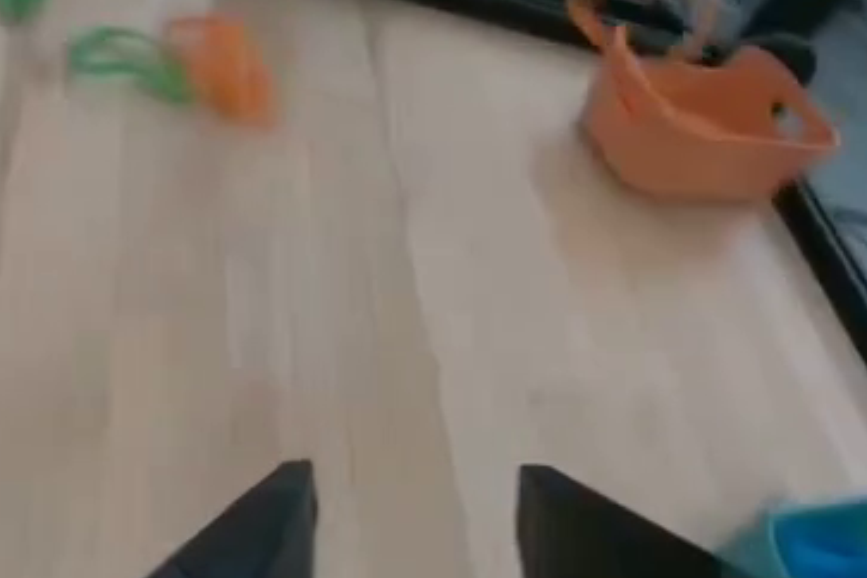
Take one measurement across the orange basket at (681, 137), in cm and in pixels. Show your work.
Physical size ≈ 15.6 cm
Edge pixels: (592, 81), (823, 158)
Size in the image = √((823 − 592)² + (158 − 81)²) = 243 px
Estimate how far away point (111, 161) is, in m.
0.352
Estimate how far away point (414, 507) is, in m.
0.307
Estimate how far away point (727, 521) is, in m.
0.362
